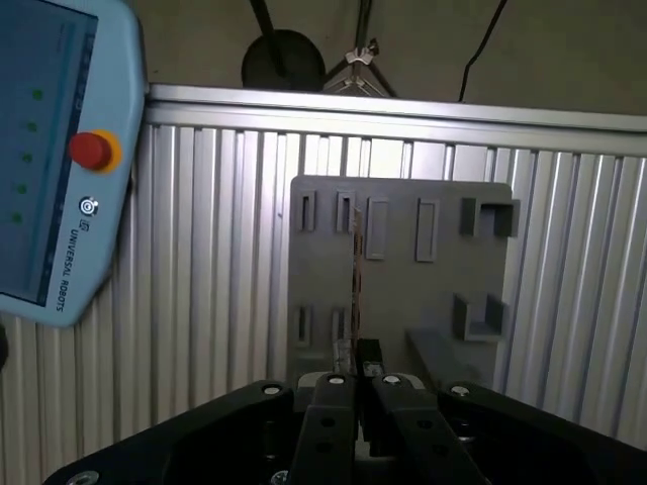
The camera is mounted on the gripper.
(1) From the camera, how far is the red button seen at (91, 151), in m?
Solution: 0.321 m
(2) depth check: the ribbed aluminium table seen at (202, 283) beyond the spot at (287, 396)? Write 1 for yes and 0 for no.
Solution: 1
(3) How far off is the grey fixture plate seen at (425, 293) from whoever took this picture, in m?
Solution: 0.385 m
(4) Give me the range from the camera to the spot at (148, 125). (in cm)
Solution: 37.5 cm
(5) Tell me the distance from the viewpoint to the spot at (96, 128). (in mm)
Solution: 336 mm
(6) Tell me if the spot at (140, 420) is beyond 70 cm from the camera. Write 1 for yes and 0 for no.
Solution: 0
